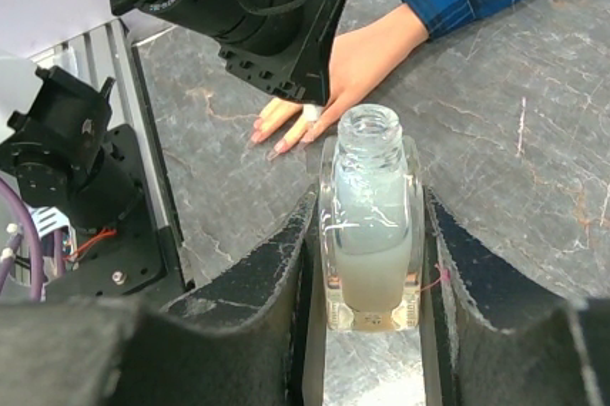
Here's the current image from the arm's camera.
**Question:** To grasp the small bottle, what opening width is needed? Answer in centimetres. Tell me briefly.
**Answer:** Probably around 2.0 centimeters.

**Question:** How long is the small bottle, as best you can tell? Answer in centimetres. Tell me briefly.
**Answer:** About 4.8 centimeters, I think.

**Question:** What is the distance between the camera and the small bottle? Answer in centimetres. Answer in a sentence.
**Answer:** The small bottle sits about 10.8 centimeters away.

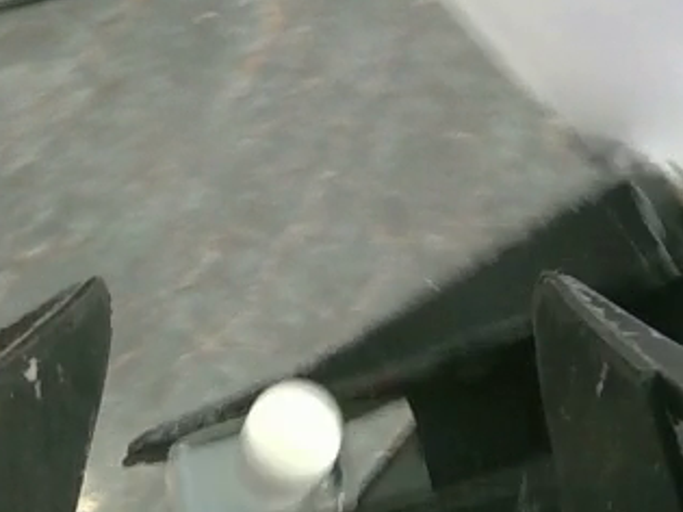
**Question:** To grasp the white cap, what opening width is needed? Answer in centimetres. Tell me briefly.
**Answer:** Probably around 1.7 centimeters.

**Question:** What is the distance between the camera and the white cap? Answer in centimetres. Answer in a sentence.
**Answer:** The white cap sits about 13.4 centimeters away.

